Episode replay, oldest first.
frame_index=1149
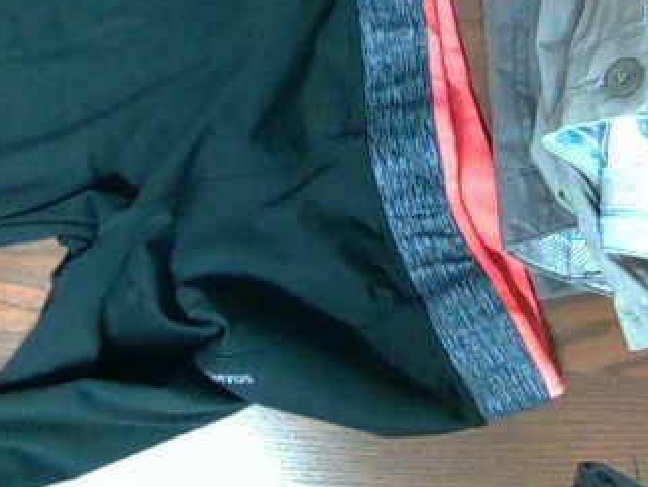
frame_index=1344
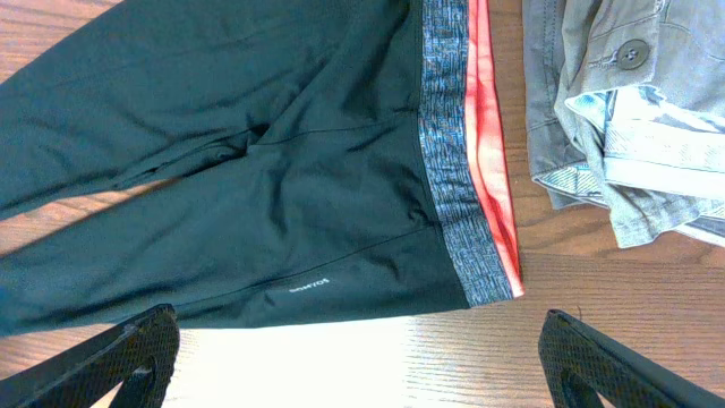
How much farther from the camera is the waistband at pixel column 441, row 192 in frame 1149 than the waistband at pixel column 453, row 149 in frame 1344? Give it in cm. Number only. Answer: 6.6
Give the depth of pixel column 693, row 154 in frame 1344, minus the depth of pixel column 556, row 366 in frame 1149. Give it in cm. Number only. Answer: -15.8
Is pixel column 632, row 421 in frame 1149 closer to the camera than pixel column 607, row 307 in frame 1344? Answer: No.
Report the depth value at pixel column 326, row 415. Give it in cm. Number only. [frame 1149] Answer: 37.5
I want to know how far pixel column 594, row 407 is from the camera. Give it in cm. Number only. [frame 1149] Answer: 38.7
